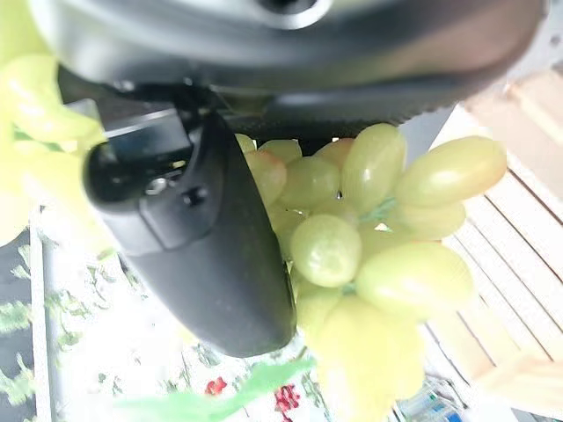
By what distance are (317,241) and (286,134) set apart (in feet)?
0.142

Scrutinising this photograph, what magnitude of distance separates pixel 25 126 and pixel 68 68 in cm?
2.7

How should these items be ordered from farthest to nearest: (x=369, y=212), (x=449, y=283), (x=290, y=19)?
1. (x=369, y=212)
2. (x=449, y=283)
3. (x=290, y=19)

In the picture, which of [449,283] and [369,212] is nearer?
[449,283]

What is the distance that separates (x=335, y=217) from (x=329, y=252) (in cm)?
1.2

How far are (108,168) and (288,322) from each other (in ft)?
0.219

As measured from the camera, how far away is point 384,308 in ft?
0.263

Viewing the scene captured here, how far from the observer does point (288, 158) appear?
107 millimetres

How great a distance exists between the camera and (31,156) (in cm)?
7.1

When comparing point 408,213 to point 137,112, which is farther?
point 408,213

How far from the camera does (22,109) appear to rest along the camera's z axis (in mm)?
62

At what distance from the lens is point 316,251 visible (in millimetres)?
78

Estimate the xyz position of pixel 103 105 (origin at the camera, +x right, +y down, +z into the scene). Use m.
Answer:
(-0.034, -0.022, 0.051)

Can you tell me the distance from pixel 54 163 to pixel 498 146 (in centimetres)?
12.4

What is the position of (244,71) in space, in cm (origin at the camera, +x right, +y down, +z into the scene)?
(-0.6, -2.7, 4.9)

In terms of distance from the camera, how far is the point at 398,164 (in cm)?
8.9

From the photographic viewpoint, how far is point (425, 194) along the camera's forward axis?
81mm

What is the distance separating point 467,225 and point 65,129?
1.943ft

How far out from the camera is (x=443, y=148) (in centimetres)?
8.0

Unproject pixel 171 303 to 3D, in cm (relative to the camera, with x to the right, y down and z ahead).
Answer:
(-2.7, 2.1, 6.7)

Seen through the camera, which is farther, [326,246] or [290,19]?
[326,246]

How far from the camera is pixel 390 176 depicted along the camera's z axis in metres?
0.089

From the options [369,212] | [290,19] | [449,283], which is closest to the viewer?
[290,19]
